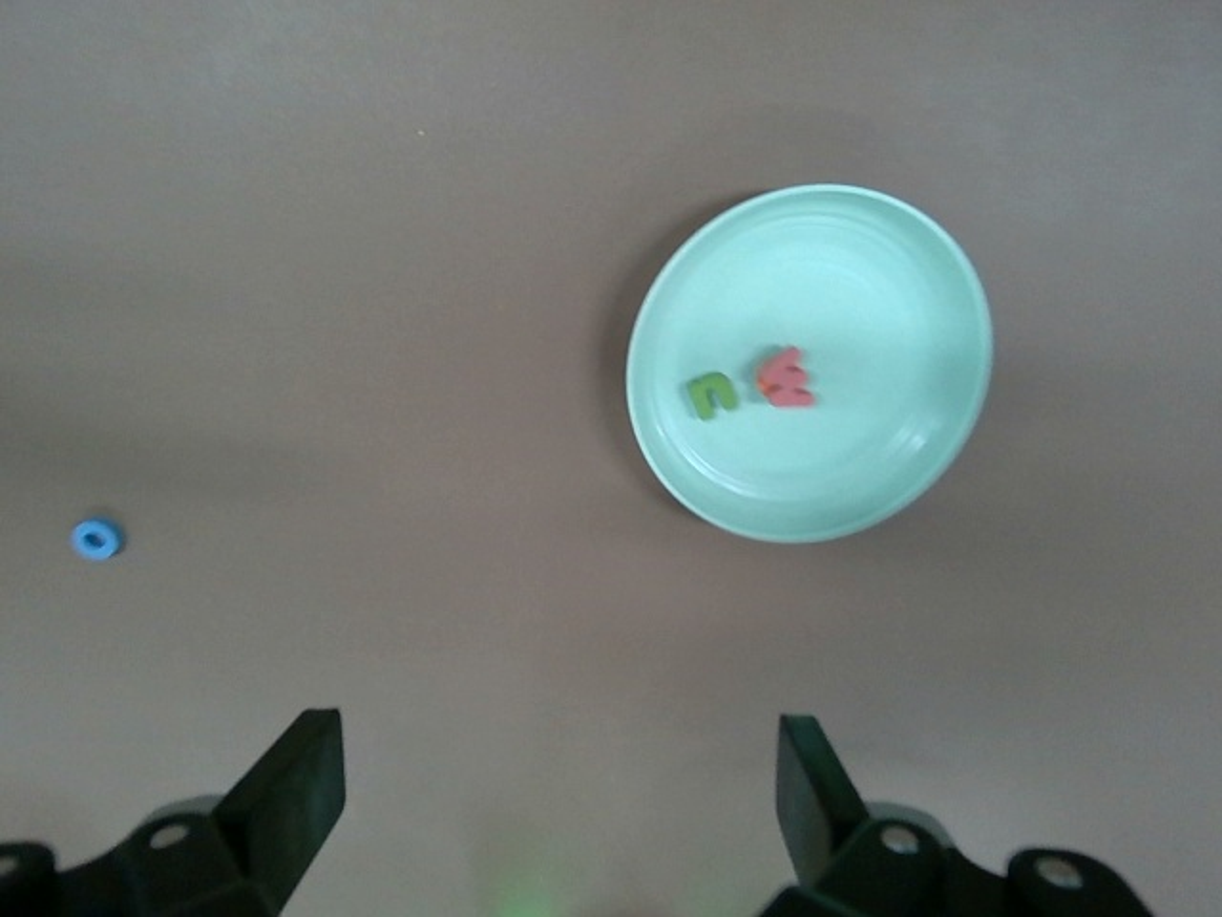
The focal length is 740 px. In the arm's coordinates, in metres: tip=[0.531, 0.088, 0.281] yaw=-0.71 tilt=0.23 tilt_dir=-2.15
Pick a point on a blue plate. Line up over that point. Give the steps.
Blue plate: pixel (837, 272)
Going straight down, the gripper lands at: (577, 401)
Offset right in the image ≈ 0.142 m
Offset up in the image ≈ 0.072 m
Image right, in the arm's axes = (cos(yaw), sin(yaw)) = (cos(-0.71), sin(-0.71)) = (0.758, -0.652)
Image up, in the arm's axes = (-sin(yaw), cos(yaw)) = (0.652, 0.758)
Move = offset right × image right + offset up × image up = 0.142 × (0.758, -0.652) + 0.072 × (0.652, 0.758) = (0.155, -0.038) m
Target = tip + move = (0.531, 0.088) + (0.155, -0.038) = (0.686, 0.050) m
Length of the move = √(0.155² + (-0.038)²) = 0.160 m
Lined up to begin with (within 0.02 m)? 0.160 ≥ 0.02, so no
